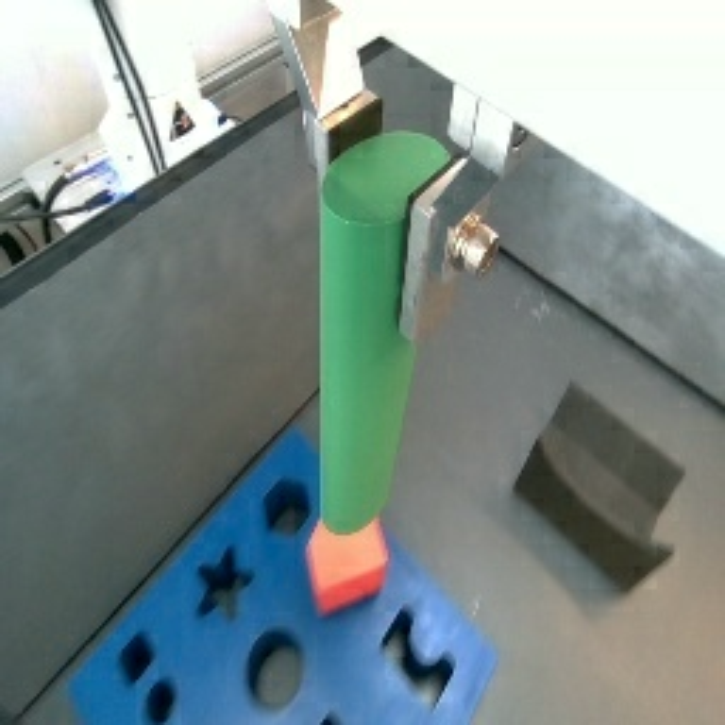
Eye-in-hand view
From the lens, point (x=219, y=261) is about 437 mm away.
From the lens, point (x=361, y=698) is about 318 mm away.
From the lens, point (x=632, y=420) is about 489 mm away.
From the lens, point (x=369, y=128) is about 139 mm away.
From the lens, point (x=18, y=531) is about 348 mm away.
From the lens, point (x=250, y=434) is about 457 mm away.
